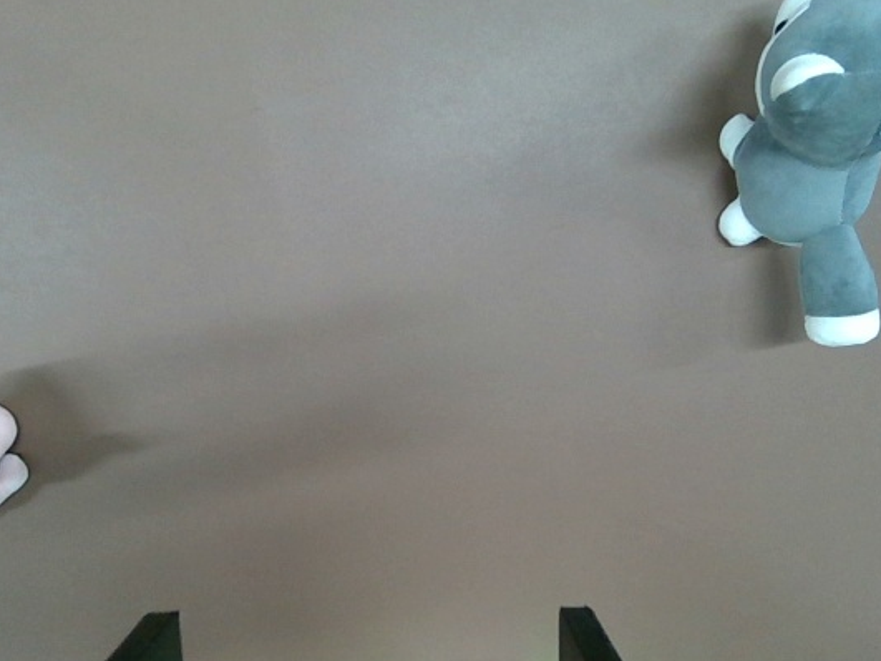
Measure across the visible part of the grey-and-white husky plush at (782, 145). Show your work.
Actual size ≈ 12.3 cm
Edge pixels: (722, 130), (880, 171)
Apparent size = sqrt((880 - 722)^2 + (171 - 130)^2) = 163 px
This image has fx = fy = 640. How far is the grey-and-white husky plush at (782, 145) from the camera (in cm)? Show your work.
Depth = focal length * actual size / apparent size = 640 * 12.3 / 163 = 48.3 cm
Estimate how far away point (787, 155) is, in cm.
48.6
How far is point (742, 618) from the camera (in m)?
0.701
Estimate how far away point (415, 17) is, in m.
0.539
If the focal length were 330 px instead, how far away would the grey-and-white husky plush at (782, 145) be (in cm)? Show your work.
Depth = focal length * actual size / apparent size = 330 * 12.3 / 163 = 24.9 cm
